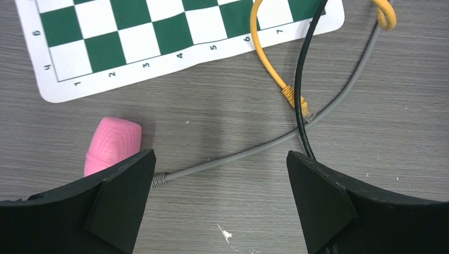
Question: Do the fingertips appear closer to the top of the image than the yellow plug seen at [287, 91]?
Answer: no

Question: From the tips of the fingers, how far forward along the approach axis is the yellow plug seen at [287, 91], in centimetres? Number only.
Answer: 9.9

